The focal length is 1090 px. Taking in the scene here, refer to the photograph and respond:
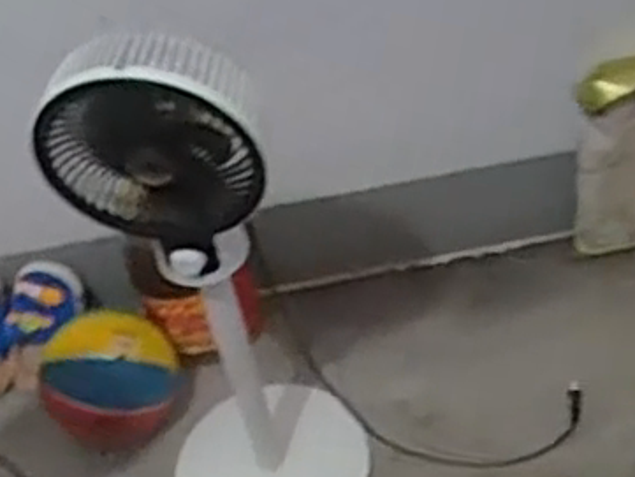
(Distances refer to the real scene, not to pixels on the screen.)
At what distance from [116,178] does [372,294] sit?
0.841 meters

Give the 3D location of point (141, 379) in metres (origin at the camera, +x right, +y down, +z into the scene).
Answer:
(-0.261, 0.210, 1.655)

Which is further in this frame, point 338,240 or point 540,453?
point 338,240

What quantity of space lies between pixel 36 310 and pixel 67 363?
0.728ft

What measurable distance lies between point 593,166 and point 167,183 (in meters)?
0.842

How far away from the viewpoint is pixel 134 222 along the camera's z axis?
3.916ft

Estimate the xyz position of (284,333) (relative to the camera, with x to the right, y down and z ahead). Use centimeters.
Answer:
(-5.4, 15.6, 180.2)

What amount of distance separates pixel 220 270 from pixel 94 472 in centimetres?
74.5

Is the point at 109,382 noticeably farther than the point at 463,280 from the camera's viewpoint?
No

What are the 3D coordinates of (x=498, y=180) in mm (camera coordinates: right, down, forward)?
(314, -101, 1873)

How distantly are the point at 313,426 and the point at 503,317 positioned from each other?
38.2cm

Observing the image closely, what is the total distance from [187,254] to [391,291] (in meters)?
0.746

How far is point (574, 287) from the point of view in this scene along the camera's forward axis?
1860mm

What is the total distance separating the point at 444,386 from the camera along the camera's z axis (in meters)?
1.728

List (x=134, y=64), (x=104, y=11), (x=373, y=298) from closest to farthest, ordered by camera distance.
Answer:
(x=134, y=64), (x=104, y=11), (x=373, y=298)

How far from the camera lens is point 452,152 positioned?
1.820 metres

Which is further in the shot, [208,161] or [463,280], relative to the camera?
[463,280]

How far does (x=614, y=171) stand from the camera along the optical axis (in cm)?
175.8

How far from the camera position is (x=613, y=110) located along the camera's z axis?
1.641 metres

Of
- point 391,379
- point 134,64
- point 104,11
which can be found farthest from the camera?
point 391,379

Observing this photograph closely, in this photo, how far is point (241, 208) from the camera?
3.840 feet

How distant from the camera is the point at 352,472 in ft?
5.367

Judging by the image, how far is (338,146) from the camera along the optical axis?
1.757 m
